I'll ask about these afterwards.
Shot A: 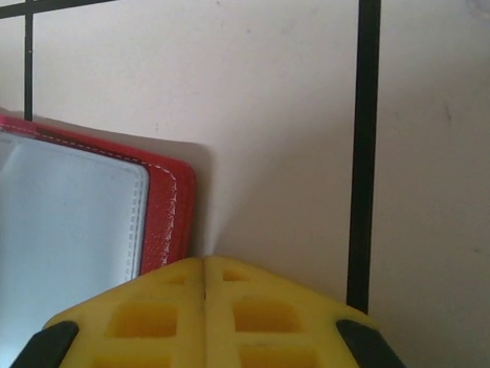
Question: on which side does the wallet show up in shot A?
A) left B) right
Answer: A) left

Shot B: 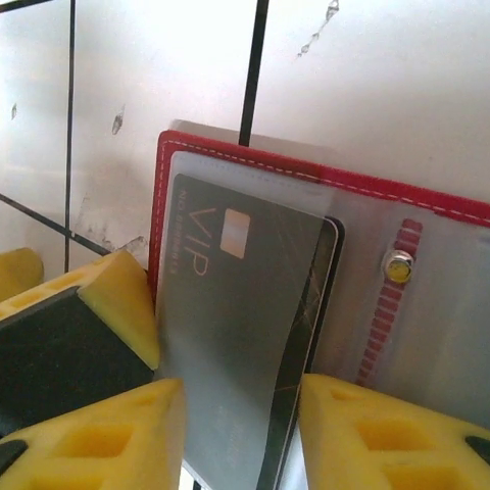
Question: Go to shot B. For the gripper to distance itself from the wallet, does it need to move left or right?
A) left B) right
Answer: A) left

